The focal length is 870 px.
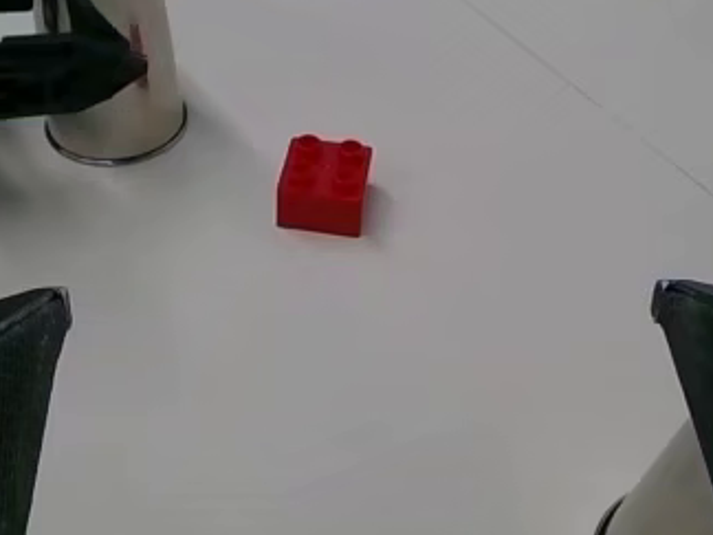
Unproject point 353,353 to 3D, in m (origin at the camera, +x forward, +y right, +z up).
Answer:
(0.287, -0.001, -0.028)

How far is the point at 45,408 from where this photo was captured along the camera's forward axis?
0.304ft

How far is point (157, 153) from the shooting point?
34.9 cm

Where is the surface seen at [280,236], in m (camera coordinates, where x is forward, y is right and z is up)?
(0.322, -0.029, 0.012)

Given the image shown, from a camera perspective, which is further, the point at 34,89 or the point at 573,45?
the point at 573,45

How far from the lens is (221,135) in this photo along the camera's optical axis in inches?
14.20

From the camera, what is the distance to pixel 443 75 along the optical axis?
40.5 centimetres

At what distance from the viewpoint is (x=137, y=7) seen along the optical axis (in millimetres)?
317

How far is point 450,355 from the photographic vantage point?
291mm

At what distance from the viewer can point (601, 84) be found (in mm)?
411

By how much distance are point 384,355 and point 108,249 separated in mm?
107

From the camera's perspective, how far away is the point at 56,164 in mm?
339

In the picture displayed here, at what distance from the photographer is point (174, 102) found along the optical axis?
0.351 meters

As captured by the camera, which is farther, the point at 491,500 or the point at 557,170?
the point at 557,170

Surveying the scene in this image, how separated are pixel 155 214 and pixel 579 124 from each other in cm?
18.9

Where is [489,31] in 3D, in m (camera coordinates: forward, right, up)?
(0.436, 0.066, 0.118)

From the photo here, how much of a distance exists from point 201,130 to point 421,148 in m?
0.093

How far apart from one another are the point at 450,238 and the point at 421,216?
0.049 feet

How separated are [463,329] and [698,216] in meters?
0.117

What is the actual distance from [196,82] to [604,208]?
0.183 metres
